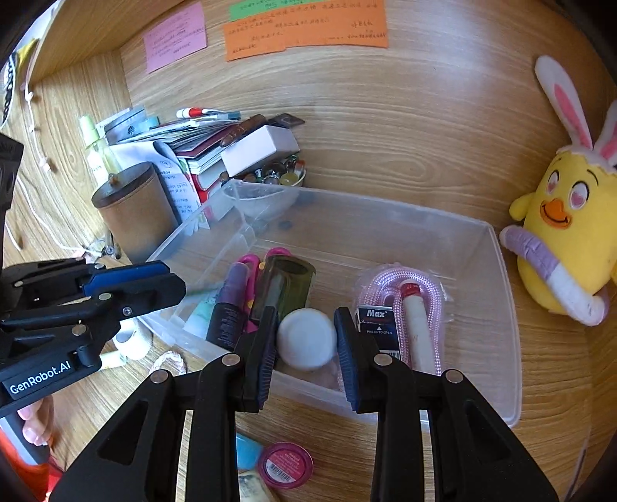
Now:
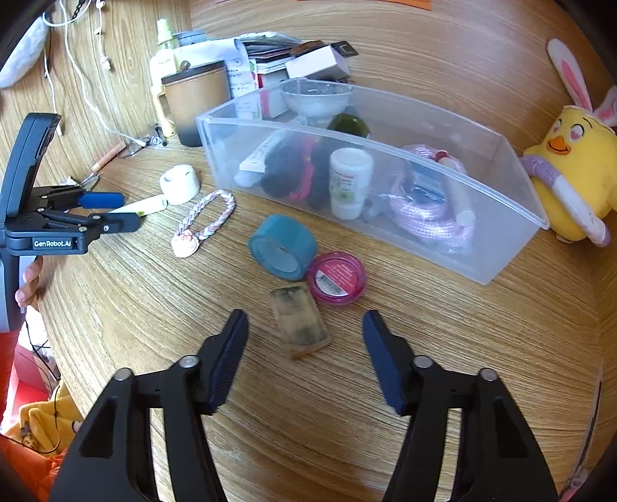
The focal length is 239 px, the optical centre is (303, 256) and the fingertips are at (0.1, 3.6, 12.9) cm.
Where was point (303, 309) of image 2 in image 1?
[258, 494]
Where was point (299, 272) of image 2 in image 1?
[250, 464]
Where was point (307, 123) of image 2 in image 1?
[254, 231]
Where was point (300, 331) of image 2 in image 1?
out of view
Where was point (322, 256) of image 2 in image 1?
[271, 448]
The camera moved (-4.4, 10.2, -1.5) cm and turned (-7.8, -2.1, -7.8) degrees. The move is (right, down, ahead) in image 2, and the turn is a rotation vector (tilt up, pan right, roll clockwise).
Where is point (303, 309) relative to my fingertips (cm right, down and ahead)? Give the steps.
In image 1: (258, 494)
Lens distortion: too large to triangulate
Estimated depth ≈ 12.7 cm
Right of the camera = (x - centre x) * depth / focal length = (303 - 303) * 12.7 / 239 = 0.0 cm
Down from the camera = (y - centre y) * depth / focal length = (309 - 256) * 12.7 / 239 = 2.8 cm
Offset = (right, down, depth) - fingertips = (0.0, 2.8, 12.7) - (0.1, 3.6, 12.9) = (-0.1, -0.8, -0.2) cm
If I closed now, would that point be between the fingertips? yes
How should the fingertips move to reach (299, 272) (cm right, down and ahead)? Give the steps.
In image 1: (250, 464)
Lens distortion: too large to triangulate
Estimated depth ≈ 13.7 cm
Right of the camera = (x - centre x) * depth / focal length = (299 - 303) * 13.7 / 239 = -0.2 cm
Down from the camera = (y - centre y) * depth / focal length = (272 - 256) * 13.7 / 239 = 0.9 cm
Offset = (right, down, depth) - fingertips = (-0.2, 0.9, 13.7) - (0.1, 3.6, 12.9) = (-0.3, -2.7, 0.8) cm
If I closed now, would that point be between the fingertips? no
